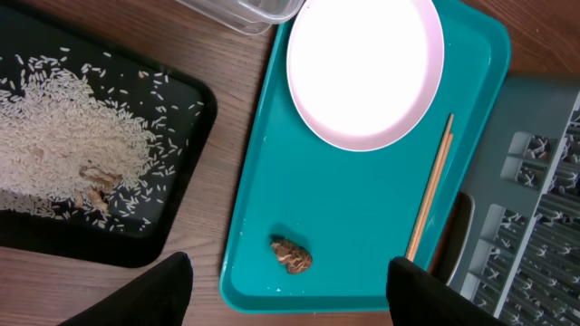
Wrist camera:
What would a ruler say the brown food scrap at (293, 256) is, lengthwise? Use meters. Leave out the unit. 0.047
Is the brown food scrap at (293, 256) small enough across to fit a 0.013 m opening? No.
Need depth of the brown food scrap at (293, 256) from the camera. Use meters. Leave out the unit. 0.340
